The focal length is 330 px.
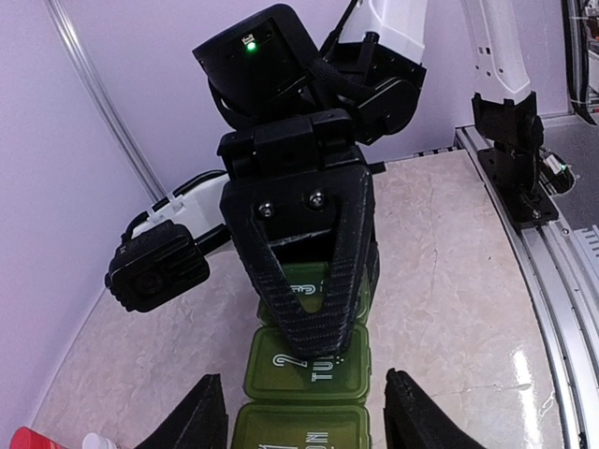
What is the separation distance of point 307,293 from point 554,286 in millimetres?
326

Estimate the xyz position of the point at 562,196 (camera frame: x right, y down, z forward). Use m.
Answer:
(0.371, -0.040, 0.364)

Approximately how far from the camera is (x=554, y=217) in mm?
340

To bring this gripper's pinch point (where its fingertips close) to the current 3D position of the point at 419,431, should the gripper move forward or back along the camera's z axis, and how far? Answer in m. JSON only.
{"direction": "back", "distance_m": 0.032}

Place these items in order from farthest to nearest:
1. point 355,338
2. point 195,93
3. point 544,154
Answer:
point 195,93
point 544,154
point 355,338

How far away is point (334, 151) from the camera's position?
0.149 metres

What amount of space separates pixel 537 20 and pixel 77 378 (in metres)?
1.029

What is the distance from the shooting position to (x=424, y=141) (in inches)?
25.28

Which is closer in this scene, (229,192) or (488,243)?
(229,192)

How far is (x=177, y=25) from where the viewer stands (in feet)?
1.798

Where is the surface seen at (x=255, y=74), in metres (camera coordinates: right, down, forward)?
(-0.027, -0.090, 0.182)

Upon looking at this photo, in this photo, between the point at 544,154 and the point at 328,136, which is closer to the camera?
the point at 328,136

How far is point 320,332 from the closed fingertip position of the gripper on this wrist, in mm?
19

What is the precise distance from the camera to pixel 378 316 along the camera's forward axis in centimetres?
34.8

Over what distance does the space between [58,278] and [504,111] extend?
0.771 meters

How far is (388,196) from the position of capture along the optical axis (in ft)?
1.672

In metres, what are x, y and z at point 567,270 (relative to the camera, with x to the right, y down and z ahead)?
(0.301, 0.052, 0.285)

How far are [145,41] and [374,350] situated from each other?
2.313ft

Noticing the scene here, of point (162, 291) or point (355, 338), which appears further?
point (162, 291)

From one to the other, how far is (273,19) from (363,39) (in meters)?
0.071

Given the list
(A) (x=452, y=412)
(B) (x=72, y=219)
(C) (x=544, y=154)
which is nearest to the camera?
(A) (x=452, y=412)

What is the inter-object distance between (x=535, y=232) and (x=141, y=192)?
0.834 metres

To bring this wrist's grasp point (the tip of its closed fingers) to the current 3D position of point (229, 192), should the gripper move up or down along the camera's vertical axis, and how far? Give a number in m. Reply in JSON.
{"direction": "up", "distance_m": 0.066}

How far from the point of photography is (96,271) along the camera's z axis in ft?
2.000

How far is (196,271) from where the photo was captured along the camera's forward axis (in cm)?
16.2

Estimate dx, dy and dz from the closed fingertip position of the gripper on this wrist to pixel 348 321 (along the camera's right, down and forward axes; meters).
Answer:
(0.014, -0.021, 0.004)

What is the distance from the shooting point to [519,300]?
29.2cm
